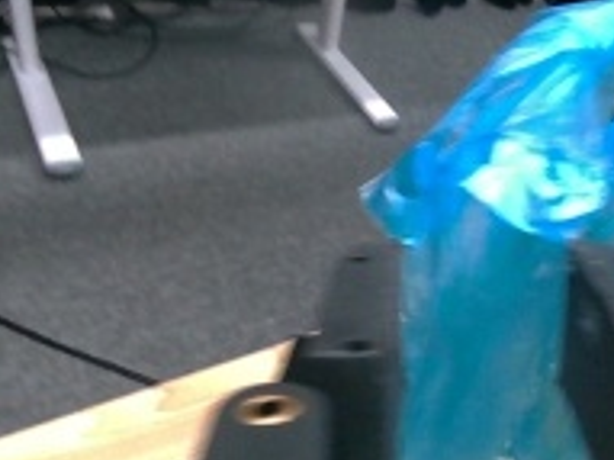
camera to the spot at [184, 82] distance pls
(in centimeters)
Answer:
178.6 centimeters.
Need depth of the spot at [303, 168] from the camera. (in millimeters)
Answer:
1588 millimeters.
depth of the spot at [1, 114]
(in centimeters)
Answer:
159.4 centimeters.
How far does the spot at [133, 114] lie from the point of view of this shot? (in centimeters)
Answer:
165.8 centimeters.
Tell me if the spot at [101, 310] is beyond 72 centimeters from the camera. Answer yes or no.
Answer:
Yes.
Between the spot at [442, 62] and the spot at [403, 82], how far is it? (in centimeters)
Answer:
19.8 centimeters.
